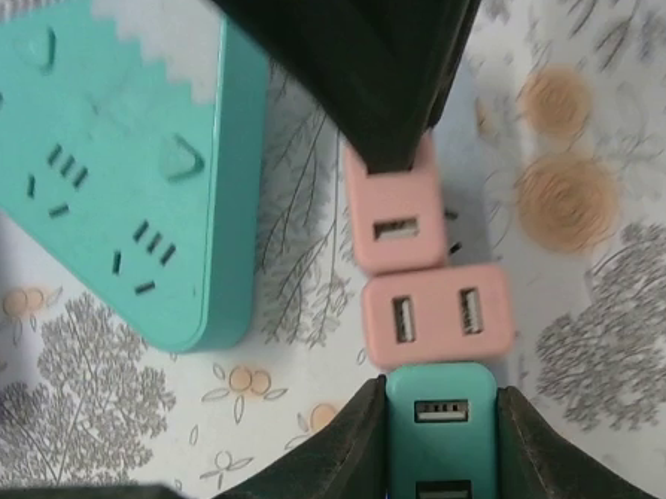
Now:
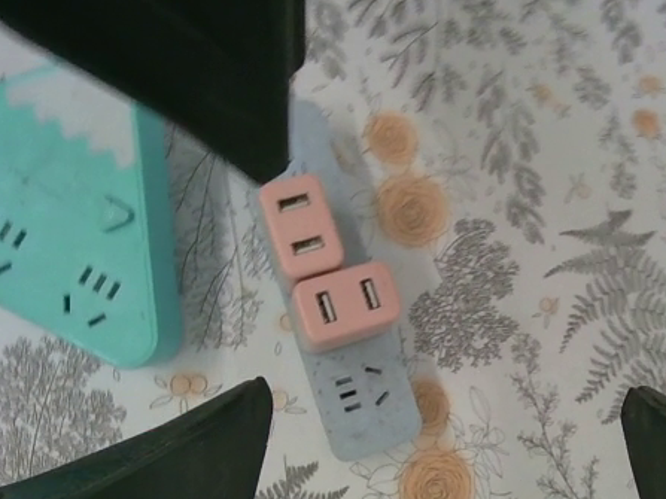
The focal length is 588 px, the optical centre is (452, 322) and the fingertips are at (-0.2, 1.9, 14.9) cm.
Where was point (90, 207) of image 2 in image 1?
[156, 148]
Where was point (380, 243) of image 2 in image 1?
[515, 241]
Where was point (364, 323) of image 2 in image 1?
[454, 350]
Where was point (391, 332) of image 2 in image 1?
[503, 364]
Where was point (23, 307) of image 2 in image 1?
[72, 259]
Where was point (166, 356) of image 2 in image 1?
[226, 342]
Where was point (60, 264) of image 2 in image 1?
[116, 214]
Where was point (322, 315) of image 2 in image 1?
[397, 329]
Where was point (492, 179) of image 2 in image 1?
out of view
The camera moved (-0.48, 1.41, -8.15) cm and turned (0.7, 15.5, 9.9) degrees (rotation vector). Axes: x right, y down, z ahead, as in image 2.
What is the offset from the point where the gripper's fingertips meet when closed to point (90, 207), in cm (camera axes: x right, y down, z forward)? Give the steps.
In image 1: (156, 148)
Lens distortion: small
With the camera's turn undone = (156, 148) rotated by (-0.7, -15.5, -9.9) degrees = (-113, 200)
Shift in x = -113 - 90 = -203 px
Pixels from centre = -113 - 452 = -565 px
Depth = (focal length · move right - pixels from centre · move ahead) / shift = (588 · (-0.48) - (-565) · (-8.15)) / (-203) = (-282.24 - 4604.75) / (-203) = -4886.99 / (-203) = 24.1 cm
Right of the camera ≈ -15.1 cm
Down from the camera ≈ -4.7 cm
From the fingertips = (right, down, depth) - fingertips = (-15.1, -4.7, 24.1) - (-0.2, 1.9, 14.9) = (-14.9, -6.6, 9.2) cm
Would closing now pinch that exact spot? no
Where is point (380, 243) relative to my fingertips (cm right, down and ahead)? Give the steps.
In image 1: (515, 241)
Lens distortion: small
With the camera's turn undone = (515, 241) rotated by (-0.7, -15.5, -9.9) degrees = (341, 252)
Shift in x = 341 - 380 = -39 px
Pixels from centre = 341 - 452 = -111 px
Depth = (focal length · move right - pixels from centre · move ahead) / shift = (588 · (-0.48) - (-111) · (-8.15)) / (-39) = (-282.24 - 904.65) / (-39) = -1186.89 / (-39) = 30.4 cm
Right of the camera = (x - centre x) · depth / focal length = (380 - 452) · 30.4 / 588 = -3.7 cm
Down from the camera = (y - centre y) · depth / focal length = (243 - 322) · 30.4 / 588 = -4.1 cm
From the fingertips = (right, down, depth) - fingertips = (-3.7, -4.1, 30.4) - (-0.2, 1.9, 14.9) = (-3.5, -6.0, 15.5) cm
Would closing now pinch that exact spot? no
